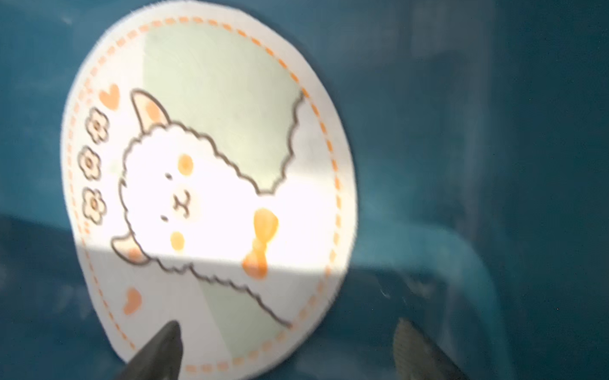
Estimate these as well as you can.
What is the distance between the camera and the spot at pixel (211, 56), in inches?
Roughly 5.0 in.

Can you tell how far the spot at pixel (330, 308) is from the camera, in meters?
It's about 0.140 m away.

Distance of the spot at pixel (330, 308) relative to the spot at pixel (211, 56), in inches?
approx 4.8 in

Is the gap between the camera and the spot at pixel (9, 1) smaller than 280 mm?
yes

